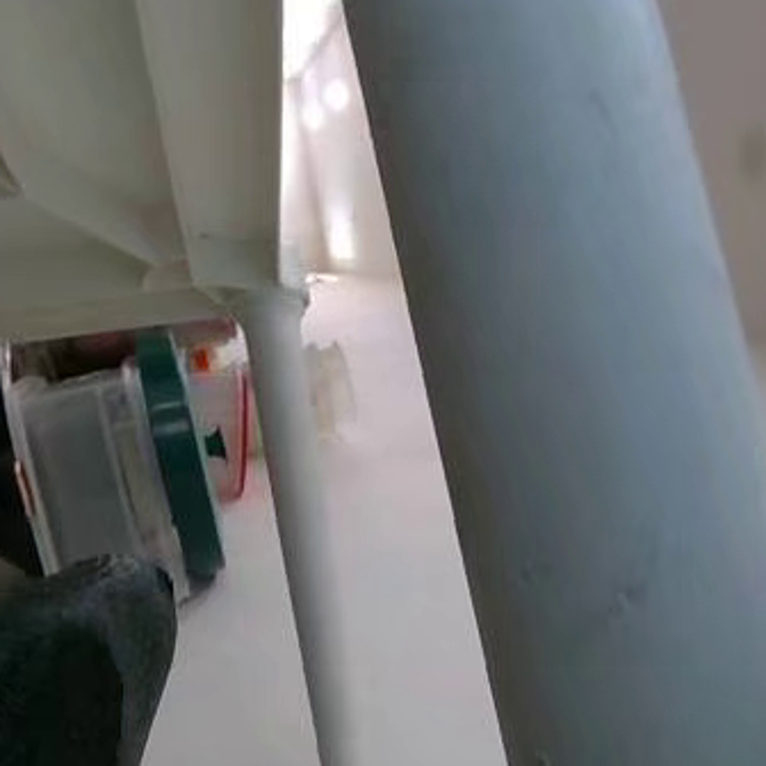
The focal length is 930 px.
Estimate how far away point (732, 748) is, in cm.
6.7
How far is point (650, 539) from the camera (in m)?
0.068
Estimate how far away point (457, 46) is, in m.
0.069
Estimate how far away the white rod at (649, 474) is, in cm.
7.3
